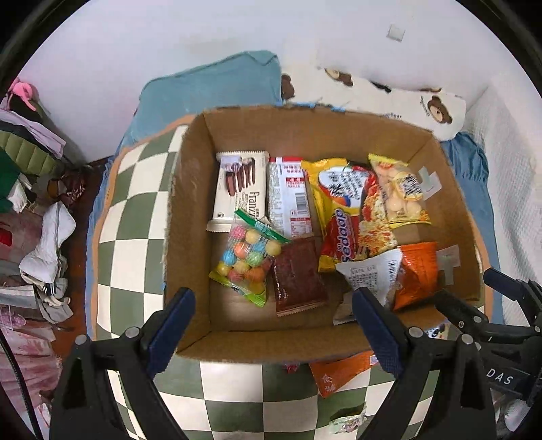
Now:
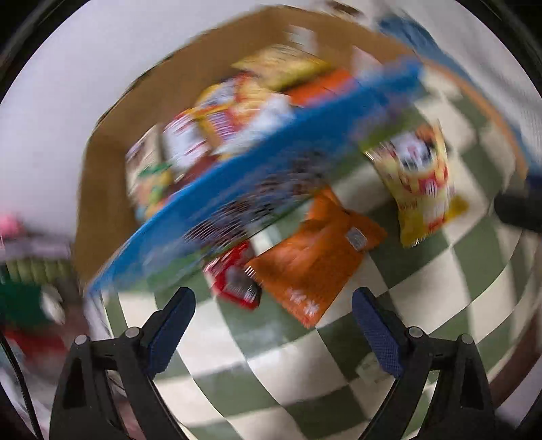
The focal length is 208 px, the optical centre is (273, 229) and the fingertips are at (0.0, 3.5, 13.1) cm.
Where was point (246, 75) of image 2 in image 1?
[375, 182]
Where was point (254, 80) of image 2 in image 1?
[381, 198]
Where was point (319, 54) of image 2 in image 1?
[431, 212]
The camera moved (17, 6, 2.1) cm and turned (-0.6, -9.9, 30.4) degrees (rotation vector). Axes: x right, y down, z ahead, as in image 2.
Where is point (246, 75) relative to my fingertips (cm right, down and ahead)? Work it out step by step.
Match in image 1: (375, 182)
Lens distortion: too large to triangulate
Depth ≈ 22.4 cm
Right of the camera ≈ -3.6 cm
Down from the camera ≈ -20.8 cm
From the fingertips = (right, down, depth) - fingertips = (-3.6, -20.8, 22.4) - (0.0, 3.5, 13.1) = (-3.6, -24.3, 9.3) cm
Would the fingertips close on that exact spot? no
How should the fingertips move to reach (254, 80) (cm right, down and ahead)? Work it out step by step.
Match in image 1: (381, 198)
Lens distortion: too large to triangulate
Depth ≈ 21.3 cm
Right of the camera ≈ -2.4 cm
Down from the camera ≈ -18.8 cm
From the fingertips = (right, down, depth) - fingertips = (-2.4, -18.8, 21.3) - (0.0, 3.5, 13.1) = (-2.4, -22.3, 8.2) cm
Would the fingertips close on that exact spot? no
